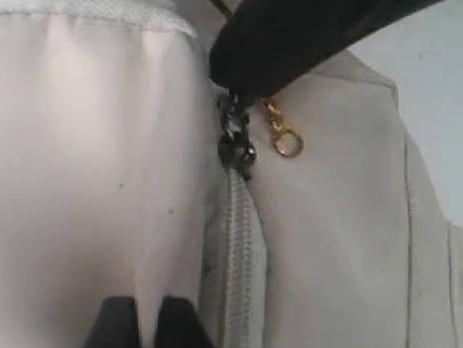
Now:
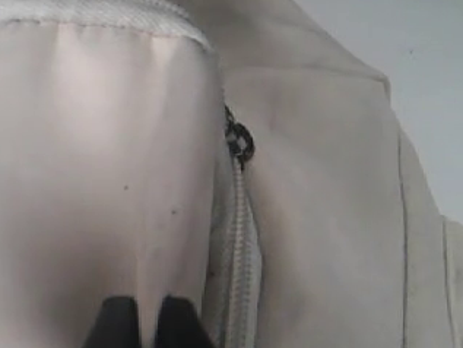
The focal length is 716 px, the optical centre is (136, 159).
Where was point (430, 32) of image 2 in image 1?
[440, 37]
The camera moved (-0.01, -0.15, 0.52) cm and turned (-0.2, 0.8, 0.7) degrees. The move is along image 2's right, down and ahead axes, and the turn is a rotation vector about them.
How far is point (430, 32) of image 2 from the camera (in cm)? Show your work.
Same point in image 1: (440, 37)
Lens distortion: small
Without the rotation = (440, 37) rotated by (0.2, -0.8, -0.7) degrees = (427, 32)
Parallax in x = 427 - 430 = -3 px, too small to triangulate
Depth ≈ 51.8 cm
